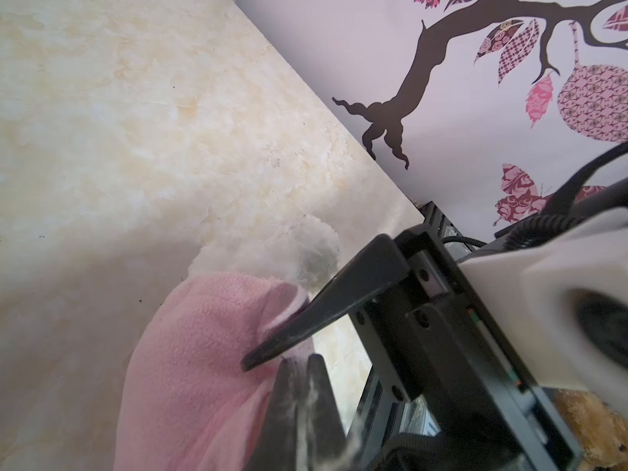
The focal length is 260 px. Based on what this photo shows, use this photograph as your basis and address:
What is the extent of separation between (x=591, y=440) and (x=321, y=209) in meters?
0.574

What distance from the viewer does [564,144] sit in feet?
1.691

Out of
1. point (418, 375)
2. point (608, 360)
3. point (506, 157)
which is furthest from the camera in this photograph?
point (506, 157)

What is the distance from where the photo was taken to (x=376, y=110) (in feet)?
2.082

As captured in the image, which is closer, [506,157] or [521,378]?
[521,378]

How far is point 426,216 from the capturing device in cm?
65.6

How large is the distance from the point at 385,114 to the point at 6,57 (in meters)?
0.636

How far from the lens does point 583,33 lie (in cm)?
43.2

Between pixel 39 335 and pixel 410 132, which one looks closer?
pixel 39 335

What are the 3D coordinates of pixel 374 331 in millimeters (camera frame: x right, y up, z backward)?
(33, -49, -150)

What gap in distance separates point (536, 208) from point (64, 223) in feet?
2.606

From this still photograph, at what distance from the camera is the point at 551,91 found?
0.484 metres

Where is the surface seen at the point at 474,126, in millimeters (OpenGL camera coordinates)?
(334, 215, -564)

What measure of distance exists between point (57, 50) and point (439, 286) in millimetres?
475

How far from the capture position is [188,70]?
1.346 feet

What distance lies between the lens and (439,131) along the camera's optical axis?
59.8 cm

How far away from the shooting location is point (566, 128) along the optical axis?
503 mm

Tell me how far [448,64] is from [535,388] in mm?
592

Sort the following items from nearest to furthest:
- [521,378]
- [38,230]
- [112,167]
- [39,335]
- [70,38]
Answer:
[521,378] < [39,335] < [38,230] < [112,167] < [70,38]

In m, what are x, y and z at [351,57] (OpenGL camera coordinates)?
(0.084, 0.386, -0.598)

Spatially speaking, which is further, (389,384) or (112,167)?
(112,167)

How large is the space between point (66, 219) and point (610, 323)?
1.154ft

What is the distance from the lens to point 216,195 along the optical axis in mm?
341
